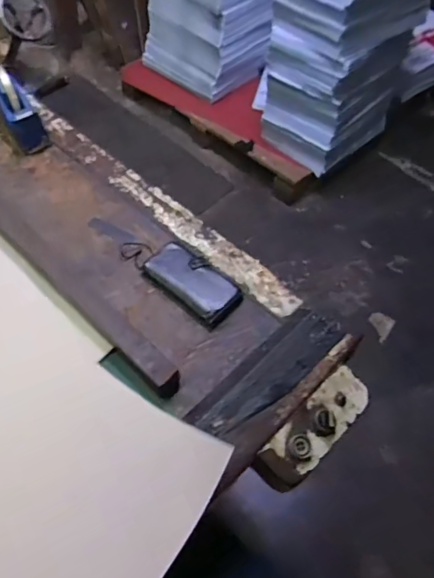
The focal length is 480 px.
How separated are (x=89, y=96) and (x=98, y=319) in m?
2.203

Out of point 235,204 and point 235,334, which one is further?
point 235,204

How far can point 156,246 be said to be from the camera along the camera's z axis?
80.6 cm

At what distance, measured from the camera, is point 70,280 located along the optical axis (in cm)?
72.9

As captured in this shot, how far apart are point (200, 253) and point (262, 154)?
1.433 meters

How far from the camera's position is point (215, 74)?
6.895ft

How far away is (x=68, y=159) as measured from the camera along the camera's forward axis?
0.929m

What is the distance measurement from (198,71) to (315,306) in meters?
1.231

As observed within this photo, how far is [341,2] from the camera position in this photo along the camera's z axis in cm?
143.6

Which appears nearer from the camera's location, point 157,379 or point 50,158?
point 157,379

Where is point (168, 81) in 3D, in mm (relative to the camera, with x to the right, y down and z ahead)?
(-247, -1059, 2397)

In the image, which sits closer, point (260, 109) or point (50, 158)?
point (50, 158)

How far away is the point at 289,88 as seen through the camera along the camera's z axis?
1.832 m

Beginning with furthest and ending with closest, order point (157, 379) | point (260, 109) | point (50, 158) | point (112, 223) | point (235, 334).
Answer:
point (260, 109)
point (50, 158)
point (112, 223)
point (235, 334)
point (157, 379)

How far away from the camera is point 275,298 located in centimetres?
75.6

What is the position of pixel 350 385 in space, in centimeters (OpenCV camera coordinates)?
(18.2, 13.2, 67.0)

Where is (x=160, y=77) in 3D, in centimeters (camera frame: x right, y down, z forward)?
(-29.4, -109.9, 243.7)

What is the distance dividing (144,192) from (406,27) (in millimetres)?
1468

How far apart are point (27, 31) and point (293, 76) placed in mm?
993

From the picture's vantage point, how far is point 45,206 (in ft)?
2.728

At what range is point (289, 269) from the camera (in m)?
2.011

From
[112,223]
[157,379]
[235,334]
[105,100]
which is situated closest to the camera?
[157,379]

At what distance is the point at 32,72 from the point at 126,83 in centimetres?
52.6
